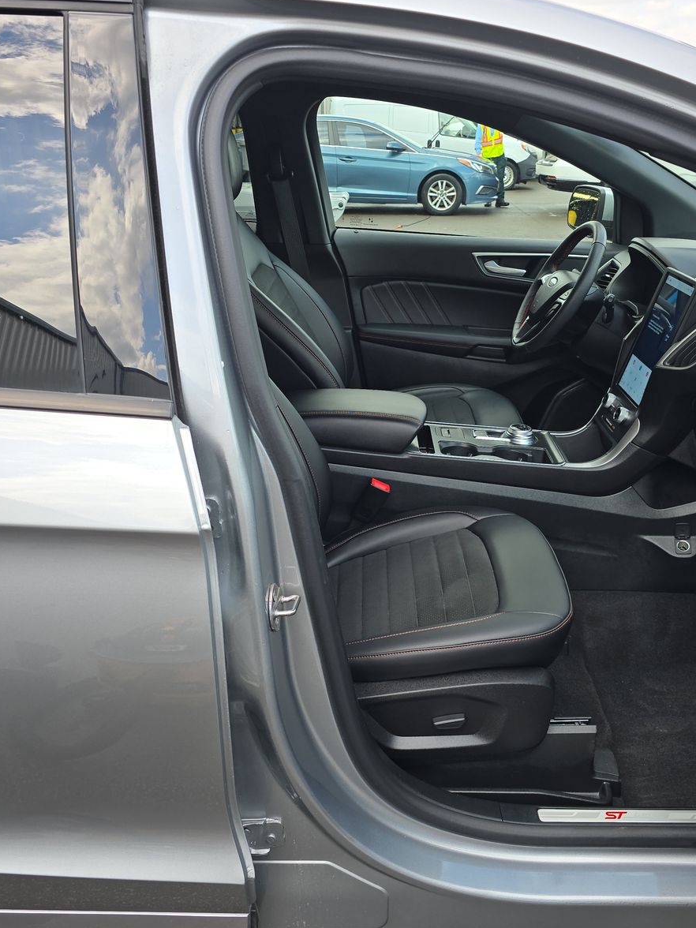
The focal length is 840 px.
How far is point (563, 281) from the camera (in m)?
2.100
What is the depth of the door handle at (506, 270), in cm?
244.6
